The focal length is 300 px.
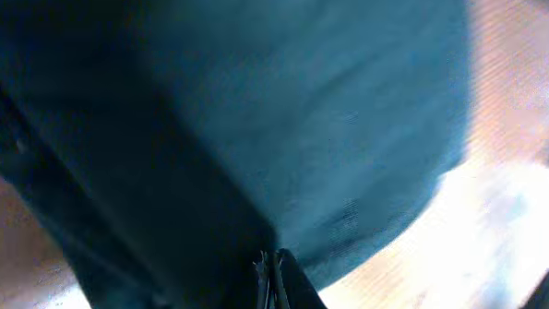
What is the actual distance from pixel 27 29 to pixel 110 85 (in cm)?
2.1

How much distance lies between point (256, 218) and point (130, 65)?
0.232 feet

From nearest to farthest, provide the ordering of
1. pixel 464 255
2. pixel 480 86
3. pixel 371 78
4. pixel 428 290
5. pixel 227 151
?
1. pixel 227 151
2. pixel 371 78
3. pixel 480 86
4. pixel 428 290
5. pixel 464 255

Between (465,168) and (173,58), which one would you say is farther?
(465,168)

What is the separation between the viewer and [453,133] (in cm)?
19.0

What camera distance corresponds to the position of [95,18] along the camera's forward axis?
79 mm

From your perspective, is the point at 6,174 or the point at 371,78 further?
the point at 371,78

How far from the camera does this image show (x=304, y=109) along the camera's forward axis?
4.91 inches

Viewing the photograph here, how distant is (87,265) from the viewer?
3.42 inches

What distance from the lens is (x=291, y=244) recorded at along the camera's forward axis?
133 mm

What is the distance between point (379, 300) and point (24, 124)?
19.1cm

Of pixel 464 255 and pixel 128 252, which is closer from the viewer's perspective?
pixel 128 252

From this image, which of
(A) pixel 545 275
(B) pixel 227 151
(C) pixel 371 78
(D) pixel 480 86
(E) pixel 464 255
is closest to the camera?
(B) pixel 227 151

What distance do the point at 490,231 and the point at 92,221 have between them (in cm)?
29.7

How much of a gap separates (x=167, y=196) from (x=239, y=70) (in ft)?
0.163

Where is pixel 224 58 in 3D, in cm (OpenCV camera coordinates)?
(-1.7, -3.3, 10.2)

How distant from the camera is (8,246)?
0.076 meters

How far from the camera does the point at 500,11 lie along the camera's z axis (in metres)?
0.188

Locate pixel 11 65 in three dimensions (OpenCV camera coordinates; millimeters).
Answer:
(-63, -21, 71)

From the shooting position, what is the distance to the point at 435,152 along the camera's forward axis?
182 mm

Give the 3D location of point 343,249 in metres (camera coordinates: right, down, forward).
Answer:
(0.035, 0.049, 0.153)

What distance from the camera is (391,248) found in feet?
0.579
